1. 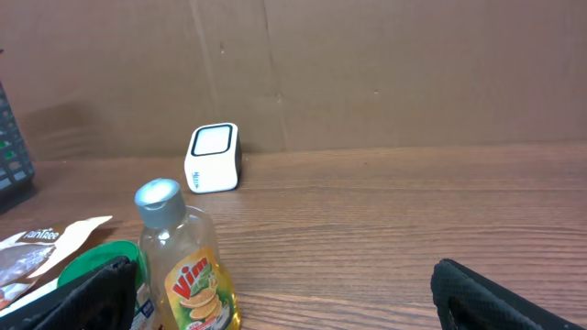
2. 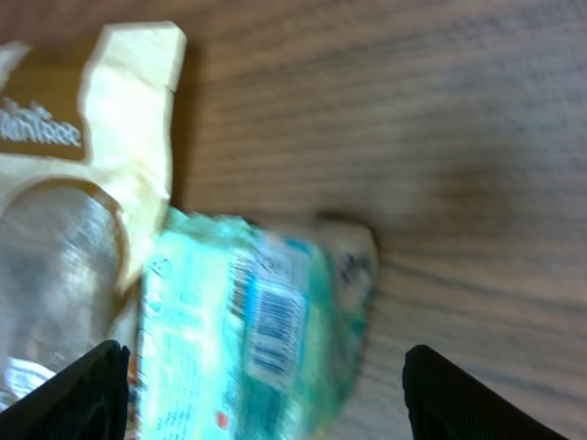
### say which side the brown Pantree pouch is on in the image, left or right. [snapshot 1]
left

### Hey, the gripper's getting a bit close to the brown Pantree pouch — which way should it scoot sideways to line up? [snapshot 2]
left

